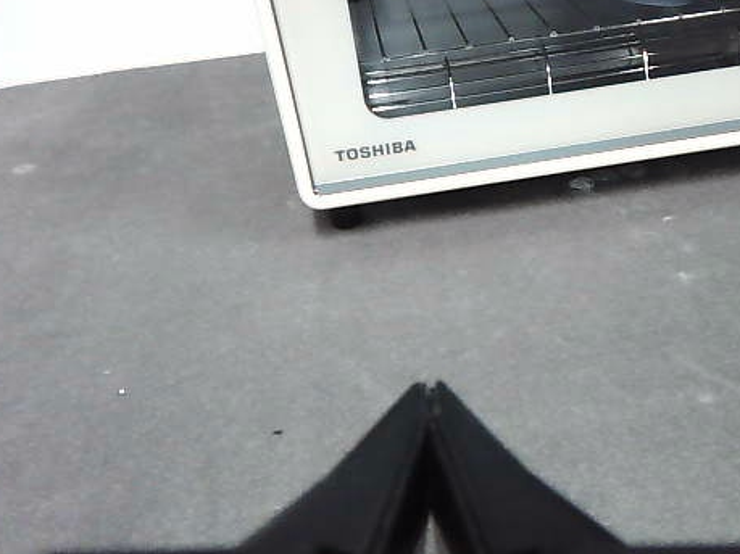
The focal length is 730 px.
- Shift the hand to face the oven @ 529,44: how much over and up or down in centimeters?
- right: 5 cm; up: 4 cm
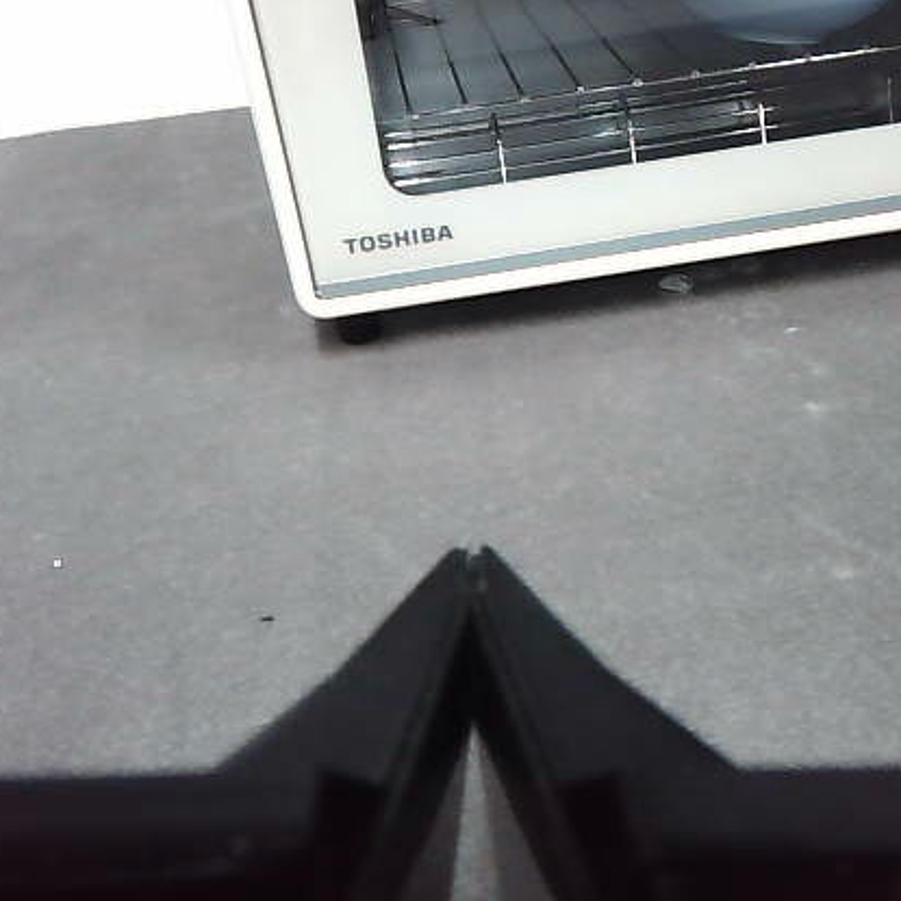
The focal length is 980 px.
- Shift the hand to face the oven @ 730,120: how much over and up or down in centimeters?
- right: 10 cm; up: 3 cm
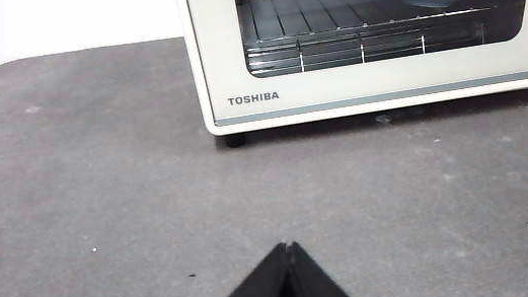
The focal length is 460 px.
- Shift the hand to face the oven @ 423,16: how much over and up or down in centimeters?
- right: 10 cm; up: 5 cm
